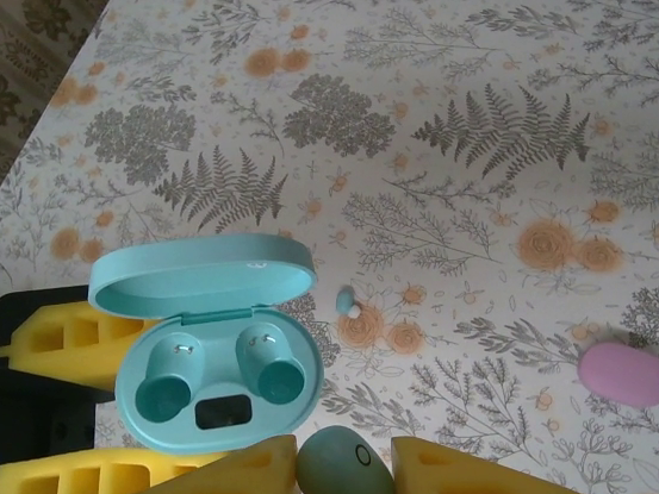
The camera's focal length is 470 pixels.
Is it true that the well at 274,379 is closer to the camera than the earbud at 344,470?
No.
Suppose you skip the well at 274,379 except when it is farther from the camera than the earbud at 344,470. Do you skip the well at 274,379?
No.
